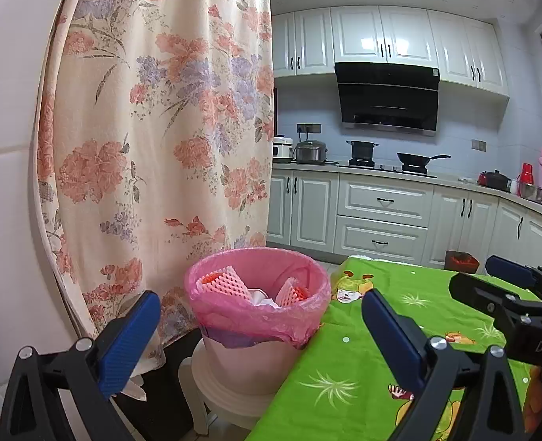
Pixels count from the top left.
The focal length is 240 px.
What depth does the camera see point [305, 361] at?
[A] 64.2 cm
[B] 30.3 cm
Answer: [B] 30.3 cm
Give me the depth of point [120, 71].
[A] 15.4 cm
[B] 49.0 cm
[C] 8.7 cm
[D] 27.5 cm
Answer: [D] 27.5 cm
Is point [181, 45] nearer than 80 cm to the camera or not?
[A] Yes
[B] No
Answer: [A] Yes
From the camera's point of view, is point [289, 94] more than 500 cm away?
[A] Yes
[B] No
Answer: [B] No
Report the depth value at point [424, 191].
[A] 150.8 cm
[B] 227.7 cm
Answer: [A] 150.8 cm
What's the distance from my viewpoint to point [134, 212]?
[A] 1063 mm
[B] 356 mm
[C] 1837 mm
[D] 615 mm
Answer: [B] 356 mm
